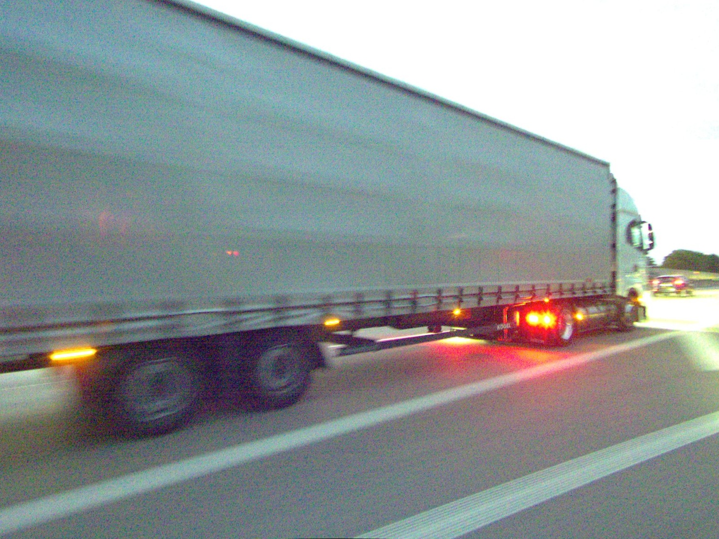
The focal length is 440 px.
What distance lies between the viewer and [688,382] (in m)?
6.19

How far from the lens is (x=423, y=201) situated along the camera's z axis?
6.25 m

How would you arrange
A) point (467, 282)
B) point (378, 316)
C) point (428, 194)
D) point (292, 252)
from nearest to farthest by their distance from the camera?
point (292, 252) → point (378, 316) → point (428, 194) → point (467, 282)

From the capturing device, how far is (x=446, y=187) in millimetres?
6707

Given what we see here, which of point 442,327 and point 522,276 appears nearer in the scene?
point 442,327

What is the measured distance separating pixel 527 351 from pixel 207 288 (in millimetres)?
6184

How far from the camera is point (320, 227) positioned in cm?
509

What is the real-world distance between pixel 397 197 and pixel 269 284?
2.26 metres

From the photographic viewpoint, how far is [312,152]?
503 centimetres

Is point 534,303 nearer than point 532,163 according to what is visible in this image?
No

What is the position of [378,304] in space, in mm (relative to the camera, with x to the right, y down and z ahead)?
(236, 420, 5543)

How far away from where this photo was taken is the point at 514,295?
794 cm

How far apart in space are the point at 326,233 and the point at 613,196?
9151 millimetres

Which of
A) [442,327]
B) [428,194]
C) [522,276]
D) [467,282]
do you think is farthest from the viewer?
[522,276]

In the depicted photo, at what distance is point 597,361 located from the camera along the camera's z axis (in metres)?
7.51

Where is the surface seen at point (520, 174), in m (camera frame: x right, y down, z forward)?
(2.89, -1.64, 8.09)

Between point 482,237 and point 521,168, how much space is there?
180cm

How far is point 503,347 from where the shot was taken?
8066 mm

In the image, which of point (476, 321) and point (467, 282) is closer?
point (467, 282)

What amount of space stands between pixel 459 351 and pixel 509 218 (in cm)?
248

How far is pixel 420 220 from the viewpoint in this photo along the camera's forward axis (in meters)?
6.32

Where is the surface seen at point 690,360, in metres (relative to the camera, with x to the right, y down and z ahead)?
(5.60, 1.48, 7.71)

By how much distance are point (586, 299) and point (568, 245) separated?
160 centimetres
